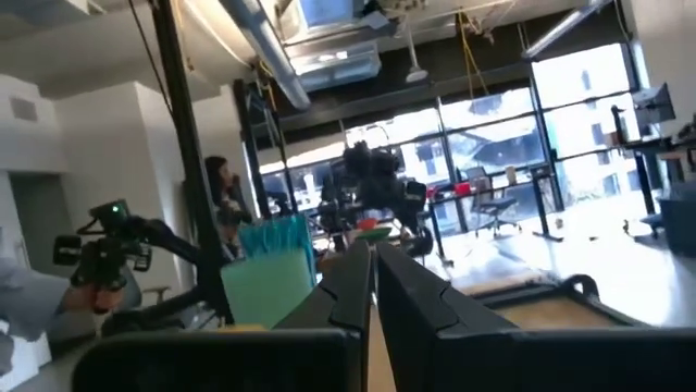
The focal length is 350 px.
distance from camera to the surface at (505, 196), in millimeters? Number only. 4588
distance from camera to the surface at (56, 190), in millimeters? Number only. 3681
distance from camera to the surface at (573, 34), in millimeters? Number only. 4380
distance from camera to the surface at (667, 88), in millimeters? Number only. 3413
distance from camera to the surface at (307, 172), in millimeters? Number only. 4902
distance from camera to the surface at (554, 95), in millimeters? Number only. 4481
